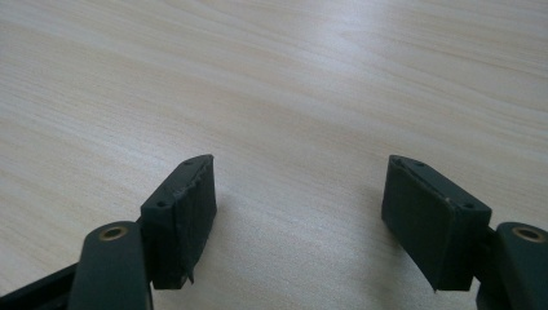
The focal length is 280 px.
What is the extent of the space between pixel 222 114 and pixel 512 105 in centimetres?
14.2

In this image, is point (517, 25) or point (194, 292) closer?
point (194, 292)

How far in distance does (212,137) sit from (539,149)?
0.147m

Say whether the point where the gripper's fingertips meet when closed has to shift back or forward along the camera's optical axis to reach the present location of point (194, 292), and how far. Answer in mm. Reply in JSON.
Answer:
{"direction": "back", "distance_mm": 17}

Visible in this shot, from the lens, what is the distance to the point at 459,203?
62mm

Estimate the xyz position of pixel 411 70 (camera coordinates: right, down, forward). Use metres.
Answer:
(0.074, -0.045, 0.149)

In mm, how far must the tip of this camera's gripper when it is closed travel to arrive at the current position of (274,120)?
30

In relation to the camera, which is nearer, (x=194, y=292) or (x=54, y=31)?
(x=194, y=292)

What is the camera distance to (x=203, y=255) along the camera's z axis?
3.99 inches

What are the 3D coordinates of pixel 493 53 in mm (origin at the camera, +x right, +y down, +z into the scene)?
(123, -57, 156)

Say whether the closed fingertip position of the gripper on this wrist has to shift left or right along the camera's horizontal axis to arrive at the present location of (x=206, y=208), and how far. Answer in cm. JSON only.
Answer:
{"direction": "left", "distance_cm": 2.9}

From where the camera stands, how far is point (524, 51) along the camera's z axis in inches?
6.23

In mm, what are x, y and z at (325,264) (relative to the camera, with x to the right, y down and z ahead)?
(18, 39, 100)

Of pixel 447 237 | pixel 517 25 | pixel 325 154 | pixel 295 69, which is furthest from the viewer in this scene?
pixel 517 25

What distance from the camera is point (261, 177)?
0.383ft

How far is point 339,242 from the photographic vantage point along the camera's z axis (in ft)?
0.341

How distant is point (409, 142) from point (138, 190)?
11.8cm

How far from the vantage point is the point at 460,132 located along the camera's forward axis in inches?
5.10

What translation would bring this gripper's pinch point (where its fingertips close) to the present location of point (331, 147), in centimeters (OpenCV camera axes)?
(1.7, -1.0, 1.2)

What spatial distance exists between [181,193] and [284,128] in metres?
0.071

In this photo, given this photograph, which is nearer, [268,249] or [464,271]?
[464,271]

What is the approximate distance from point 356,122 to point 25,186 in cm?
14.4

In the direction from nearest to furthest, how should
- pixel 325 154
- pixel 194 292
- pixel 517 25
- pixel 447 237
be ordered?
pixel 447 237, pixel 194 292, pixel 325 154, pixel 517 25

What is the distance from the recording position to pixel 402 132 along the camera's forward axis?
0.423 feet

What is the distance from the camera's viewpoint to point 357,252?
0.102 meters

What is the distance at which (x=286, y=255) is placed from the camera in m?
0.102

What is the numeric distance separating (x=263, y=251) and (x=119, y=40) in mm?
142
